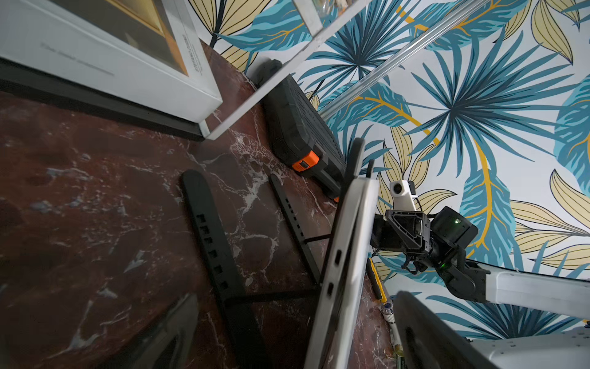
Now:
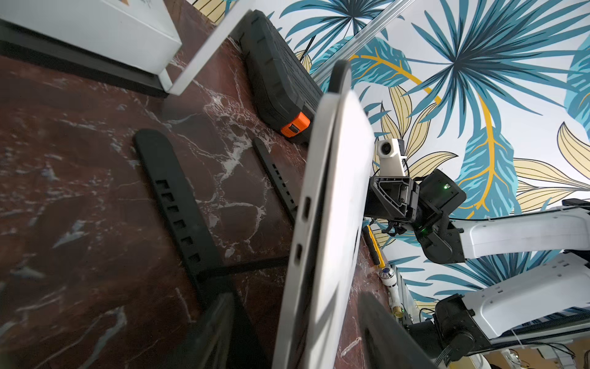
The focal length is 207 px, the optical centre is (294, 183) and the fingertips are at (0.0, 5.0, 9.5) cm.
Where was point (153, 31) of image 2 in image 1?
[204, 94]
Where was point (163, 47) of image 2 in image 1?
[209, 104]
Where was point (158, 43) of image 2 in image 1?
[205, 102]
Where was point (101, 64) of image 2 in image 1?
[159, 117]
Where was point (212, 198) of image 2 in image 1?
[236, 230]
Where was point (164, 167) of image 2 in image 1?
[202, 203]
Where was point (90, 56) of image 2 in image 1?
[153, 112]
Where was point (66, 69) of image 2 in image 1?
[135, 123]
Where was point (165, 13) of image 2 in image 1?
[211, 77]
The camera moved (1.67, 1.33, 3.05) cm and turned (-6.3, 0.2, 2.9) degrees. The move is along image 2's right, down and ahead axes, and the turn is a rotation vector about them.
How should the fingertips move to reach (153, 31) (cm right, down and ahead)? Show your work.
Match in image 1: (204, 94)
Lens distortion: small
Without the rotation = (204, 94) rotated by (6.3, -0.2, -2.9) degrees = (193, 71)
Shift in x = 193 − 153 = 40 px
Pixels from centre = 193 − 294 = -101 px
Depth = (focal length × move right − pixels from centre × move ahead) / shift = (207 × 1.67 − (-101) × 3.05) / 40 = (345.69 − (-308.05)) / 40 = 653.74 / 40 = 16.3 cm
Right of the camera ≈ -11.1 cm
Down from the camera ≈ -11.2 cm
From the fingertips = (right, down, depth) − fingertips = (-11.1, -11.2, 16.3) − (0.0, 5.0, 9.5) = (-11.1, -16.2, 6.8) cm
Would the fingertips close on that exact spot? no
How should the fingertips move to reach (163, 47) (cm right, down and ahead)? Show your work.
Match in image 1: (209, 104)
Lens distortion: small
Without the rotation = (209, 104) rotated by (6.3, -0.2, -2.9) degrees = (199, 81)
Shift in x = 199 − 163 = 36 px
Pixels from centre = 199 − 294 = -95 px
Depth = (focal length × move right − pixels from centre × move ahead) / shift = (207 × 1.67 − (-95) × 3.05) / 36 = (345.69 − (-289.75)) / 36 = 635.44 / 36 = 17.7 cm
Right of the camera ≈ -11.2 cm
Down from the camera ≈ -11.0 cm
From the fingertips = (right, down, depth) − fingertips = (-11.2, -11.0, 17.7) − (0.0, 5.0, 9.5) = (-11.2, -16.0, 8.2) cm
Would the fingertips close on that exact spot? no
